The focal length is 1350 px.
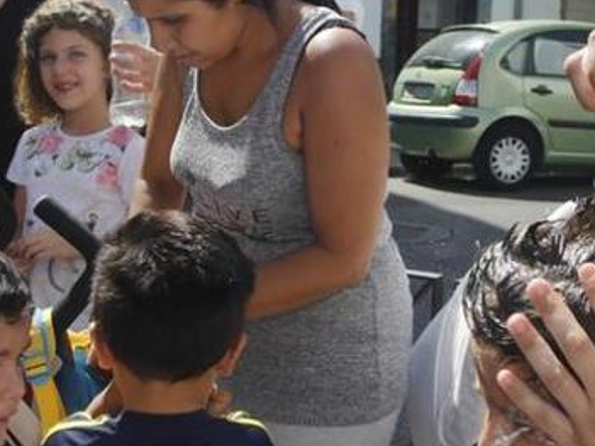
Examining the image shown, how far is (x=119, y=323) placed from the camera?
214 centimetres

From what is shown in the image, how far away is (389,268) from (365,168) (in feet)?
0.98

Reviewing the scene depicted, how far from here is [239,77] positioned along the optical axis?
246cm

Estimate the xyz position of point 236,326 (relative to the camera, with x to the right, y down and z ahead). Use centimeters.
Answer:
(-10, 17, 220)

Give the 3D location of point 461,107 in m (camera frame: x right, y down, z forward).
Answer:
(1.53, -1.07, 12.61)

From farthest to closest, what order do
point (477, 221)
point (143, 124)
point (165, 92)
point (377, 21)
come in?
point (377, 21) > point (477, 221) > point (143, 124) > point (165, 92)

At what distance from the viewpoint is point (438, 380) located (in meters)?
1.84

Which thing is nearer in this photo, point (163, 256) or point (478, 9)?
point (163, 256)

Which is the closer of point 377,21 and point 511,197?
point 511,197

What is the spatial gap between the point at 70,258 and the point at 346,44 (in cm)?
149

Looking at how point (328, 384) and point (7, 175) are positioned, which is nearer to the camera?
point (328, 384)

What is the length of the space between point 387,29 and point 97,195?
17233 mm

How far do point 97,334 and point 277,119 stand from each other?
1.59 ft

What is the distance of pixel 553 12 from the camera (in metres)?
21.5

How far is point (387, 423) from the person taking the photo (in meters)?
2.50

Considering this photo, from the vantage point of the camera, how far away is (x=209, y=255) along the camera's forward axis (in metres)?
2.17

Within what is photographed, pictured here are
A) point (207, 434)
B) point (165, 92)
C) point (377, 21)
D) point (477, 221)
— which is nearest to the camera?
point (207, 434)

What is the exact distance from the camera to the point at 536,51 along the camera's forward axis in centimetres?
1267

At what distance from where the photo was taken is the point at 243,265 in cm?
222

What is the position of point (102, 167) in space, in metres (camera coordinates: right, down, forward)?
(-0.54, -0.16, 3.79)

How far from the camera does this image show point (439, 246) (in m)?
10.1

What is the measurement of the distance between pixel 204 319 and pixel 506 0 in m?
19.9

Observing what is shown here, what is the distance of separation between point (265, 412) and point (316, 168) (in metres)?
0.48
